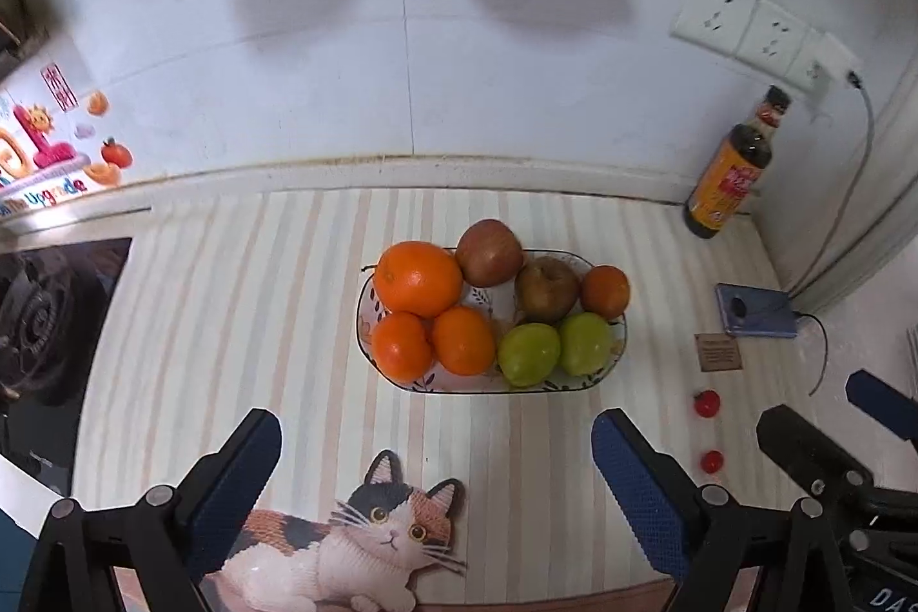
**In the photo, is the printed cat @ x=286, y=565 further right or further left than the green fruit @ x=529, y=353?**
Left.

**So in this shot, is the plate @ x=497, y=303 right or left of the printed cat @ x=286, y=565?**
Right.

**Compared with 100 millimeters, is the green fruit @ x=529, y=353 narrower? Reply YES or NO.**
YES.

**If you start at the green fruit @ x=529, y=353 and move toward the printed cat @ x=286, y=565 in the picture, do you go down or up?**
Down.

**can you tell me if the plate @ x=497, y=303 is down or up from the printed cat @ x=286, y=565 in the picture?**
Up.

